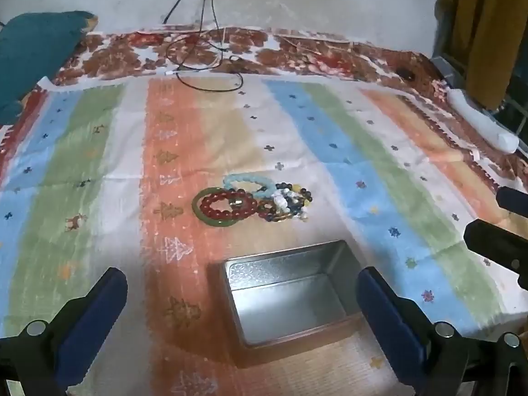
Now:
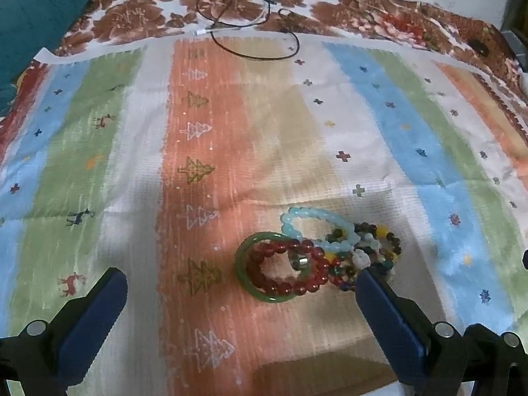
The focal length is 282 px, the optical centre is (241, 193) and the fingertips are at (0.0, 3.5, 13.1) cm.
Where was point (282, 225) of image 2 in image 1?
[224, 184]
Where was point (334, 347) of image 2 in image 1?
[262, 253]
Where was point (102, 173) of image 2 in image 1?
[99, 159]
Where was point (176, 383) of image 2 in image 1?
[150, 270]
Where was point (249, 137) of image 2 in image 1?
[203, 138]
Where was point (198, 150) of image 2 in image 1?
[167, 145]
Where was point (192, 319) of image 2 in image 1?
[163, 232]
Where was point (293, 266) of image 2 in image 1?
[231, 205]
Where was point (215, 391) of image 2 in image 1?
[179, 276]
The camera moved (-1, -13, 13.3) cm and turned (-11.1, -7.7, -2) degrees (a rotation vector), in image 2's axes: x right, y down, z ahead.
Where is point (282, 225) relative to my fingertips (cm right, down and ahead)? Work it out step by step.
Same point in image 1: (224, 184)
Lens distortion: small
Without the rotation = (224, 184) rotated by (11.1, 7.7, 2) degrees = (263, 128)
Disparity in y = 128 − 225 = -97 px
Pixels from centre = 128 − 193 = -65 px
Depth = (focal length × move down − pixels from centre × move ahead) ÷ disparity = (282 × (-13) − (-65) × 13.3) ÷ (-97) = (-3666 − (-864.5)) ÷ (-97) = -2801.5 ÷ (-97) = 28.9 cm
Right of the camera = (x − centre x) × depth ÷ focal length = (282 − 241) × 28.9 ÷ 282 = 4.2 cm
Down from the camera = (y − centre y) × depth ÷ focal length = (225 − 193) × 28.9 ÷ 282 = 3.3 cm
From the fingertips = (right, down, depth) − fingertips = (4.2, 3.3, 28.9) − (0.0, 3.5, 13.1) = (4.2, -0.2, 15.8) cm
Between the fingers? no
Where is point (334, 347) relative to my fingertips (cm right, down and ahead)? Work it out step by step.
Same point in image 1: (262, 253)
Lens distortion: too large to triangulate
Estimated depth ≈ 22.0 cm
Right of the camera ≈ 8.5 cm
Down from the camera ≈ 14.2 cm
From the fingertips = (right, down, depth) − fingertips = (8.5, 14.2, 22.0) − (0.0, 3.5, 13.1) = (8.5, 10.7, 8.9) cm
Between the fingers? no
